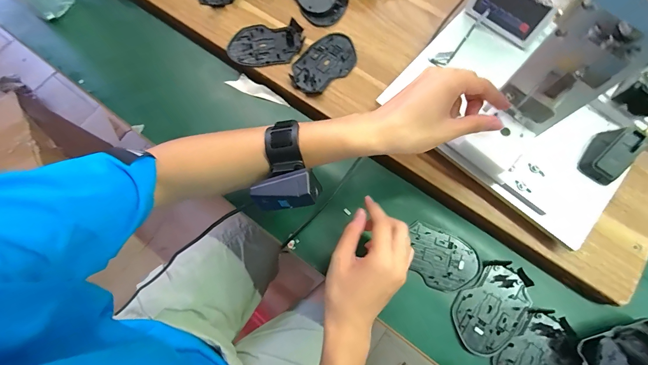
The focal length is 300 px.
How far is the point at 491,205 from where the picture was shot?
400mm

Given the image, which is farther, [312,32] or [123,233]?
[312,32]

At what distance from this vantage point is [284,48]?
464 mm

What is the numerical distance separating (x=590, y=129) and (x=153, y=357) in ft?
2.10

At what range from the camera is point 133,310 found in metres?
0.53

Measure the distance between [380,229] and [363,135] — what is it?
10.4 cm

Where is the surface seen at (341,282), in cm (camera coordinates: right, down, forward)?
(1.9, 10.7, 32.4)

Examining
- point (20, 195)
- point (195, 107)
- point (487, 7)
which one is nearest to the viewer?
point (20, 195)

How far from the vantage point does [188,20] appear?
48.3cm

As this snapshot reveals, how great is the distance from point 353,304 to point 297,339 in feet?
0.93

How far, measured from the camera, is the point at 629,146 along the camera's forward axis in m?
0.36

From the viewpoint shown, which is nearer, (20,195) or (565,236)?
(20,195)

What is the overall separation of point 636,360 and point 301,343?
448 mm

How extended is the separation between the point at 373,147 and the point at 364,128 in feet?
0.07

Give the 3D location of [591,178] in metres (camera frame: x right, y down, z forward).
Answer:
(0.335, -0.005, 0.381)

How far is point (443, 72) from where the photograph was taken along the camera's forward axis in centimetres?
29.1

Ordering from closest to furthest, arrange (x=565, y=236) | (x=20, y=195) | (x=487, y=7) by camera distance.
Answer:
(x=20, y=195) → (x=565, y=236) → (x=487, y=7)

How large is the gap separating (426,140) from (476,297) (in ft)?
0.75

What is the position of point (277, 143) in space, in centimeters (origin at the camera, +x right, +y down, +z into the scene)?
(-4.7, -3.9, 30.7)

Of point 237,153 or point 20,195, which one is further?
point 237,153

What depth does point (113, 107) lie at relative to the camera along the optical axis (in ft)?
1.57

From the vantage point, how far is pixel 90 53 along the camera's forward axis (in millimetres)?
499

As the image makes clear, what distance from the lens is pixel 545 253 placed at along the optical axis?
383 millimetres
